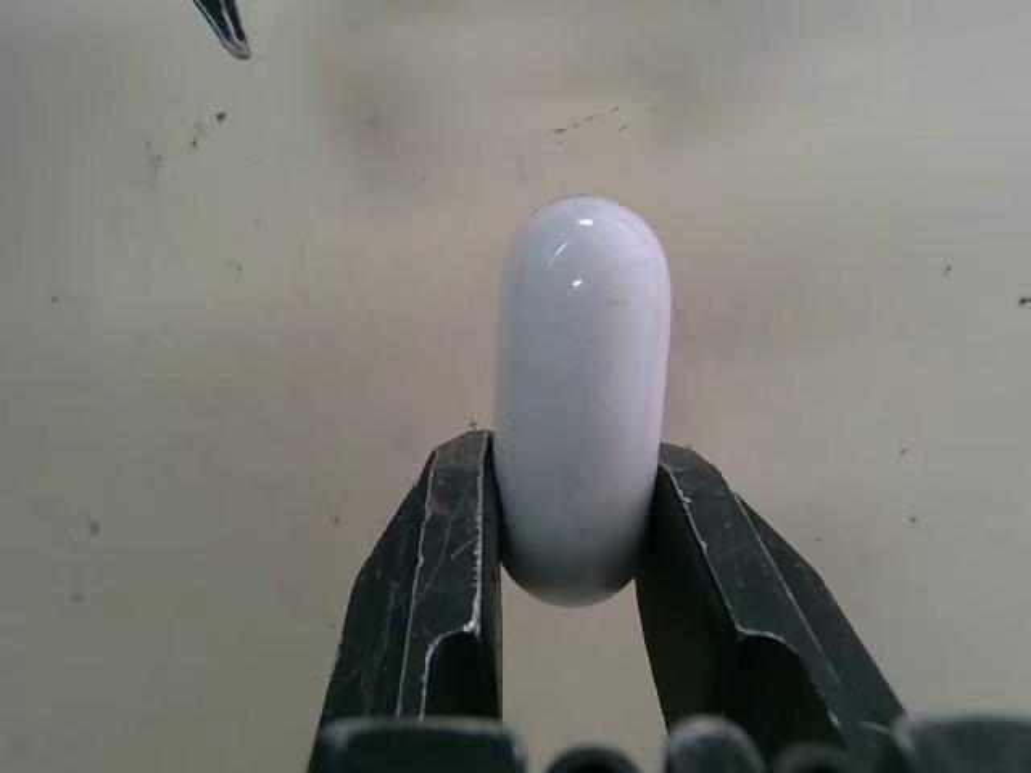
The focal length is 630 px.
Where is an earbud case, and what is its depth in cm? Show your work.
Position in the image: (583, 355)
Edges: (497, 397), (662, 405)
Size in the image = sqrt((662 - 497)^2 + (405 - 397)^2) = 165 px
Real size ≈ 2.1 cm
Distance from the camera = focal length * real size / size in the image = 630 * 2.1 / 165 = 8.0 cm
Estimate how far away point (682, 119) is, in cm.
15.7
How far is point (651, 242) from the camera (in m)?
0.08
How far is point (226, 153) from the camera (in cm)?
15.0
